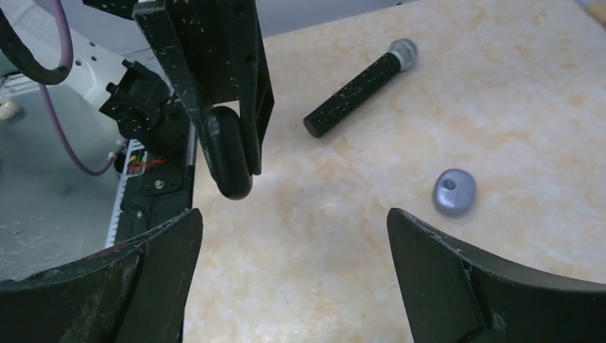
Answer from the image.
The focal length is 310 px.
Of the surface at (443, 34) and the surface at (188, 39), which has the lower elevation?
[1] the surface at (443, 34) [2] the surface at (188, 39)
1
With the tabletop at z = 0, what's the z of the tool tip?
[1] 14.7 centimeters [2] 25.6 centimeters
2
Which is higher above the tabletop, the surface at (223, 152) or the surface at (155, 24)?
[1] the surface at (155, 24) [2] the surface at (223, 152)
1
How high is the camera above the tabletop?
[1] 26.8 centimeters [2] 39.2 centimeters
2
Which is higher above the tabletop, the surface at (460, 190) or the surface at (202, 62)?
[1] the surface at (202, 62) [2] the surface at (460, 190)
1
